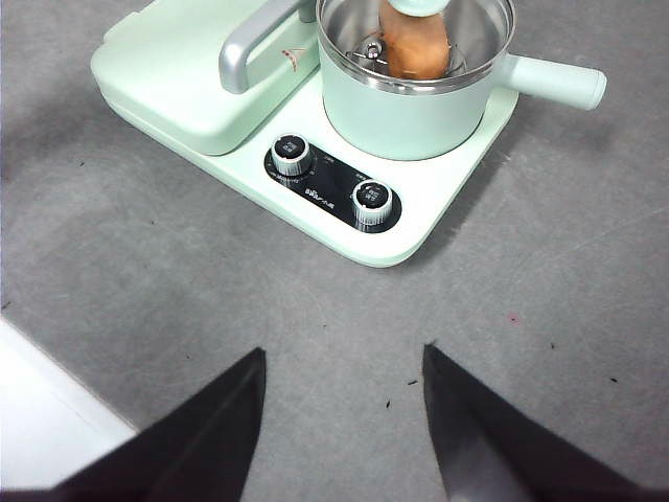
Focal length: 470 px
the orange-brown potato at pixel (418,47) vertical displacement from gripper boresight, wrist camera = Up by 8.5 cm.
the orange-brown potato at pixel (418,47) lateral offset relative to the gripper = Right by 5.9 cm.
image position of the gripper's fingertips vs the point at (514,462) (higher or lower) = Higher.
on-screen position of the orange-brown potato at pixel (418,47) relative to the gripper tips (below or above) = Above.
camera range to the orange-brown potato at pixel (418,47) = 37.3 cm.
